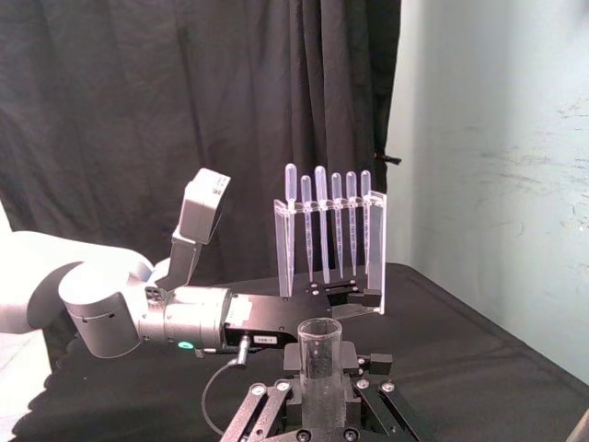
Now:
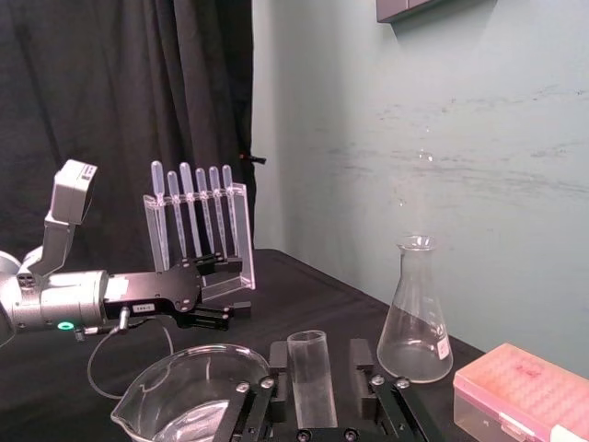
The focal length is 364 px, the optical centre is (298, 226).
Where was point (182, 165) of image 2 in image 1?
[318, 169]
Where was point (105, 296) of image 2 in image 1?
[226, 319]
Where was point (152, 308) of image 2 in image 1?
[274, 341]
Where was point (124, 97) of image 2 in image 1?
[263, 92]
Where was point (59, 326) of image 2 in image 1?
[179, 344]
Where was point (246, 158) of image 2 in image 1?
[379, 158]
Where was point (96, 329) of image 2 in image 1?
[215, 350]
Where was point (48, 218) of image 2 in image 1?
[175, 235]
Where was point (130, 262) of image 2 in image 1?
[254, 255]
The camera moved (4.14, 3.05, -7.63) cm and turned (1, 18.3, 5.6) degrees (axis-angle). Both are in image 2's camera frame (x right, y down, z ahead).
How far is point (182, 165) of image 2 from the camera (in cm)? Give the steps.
Match in image 1: (318, 169)
Lens distortion: small
With the camera's turn undone = (318, 169) rotated by (-1, -18.3, -5.6) degrees = (194, 178)
Parallax in y = 178 - 165 = 13 px
Pixels from centre = 178 - 226 = -48 px
Depth = (focal length * move down - pixels from centre * move ahead) / parallax = (364 * 3.05 - (-48) * (-7.63)) / 13 = (1110.2 - 366.24) / 13 = 743.96 / 13 = 57.2 cm
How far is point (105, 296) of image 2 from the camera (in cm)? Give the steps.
Match in image 1: (226, 319)
Lens distortion: small
With the camera's turn undone = (226, 319) rotated by (-1, -18.3, -5.6) degrees = (103, 351)
Parallax in y = 351 - 296 = 55 px
Pixels from centre = 351 - 226 = 125 px
Depth = (focal length * move down - pixels from centre * move ahead) / parallax = (364 * 3.05 - 125 * (-7.63)) / 55 = (1110.2 - (-953.75)) / 55 = 2063.95 / 55 = 37.5 cm
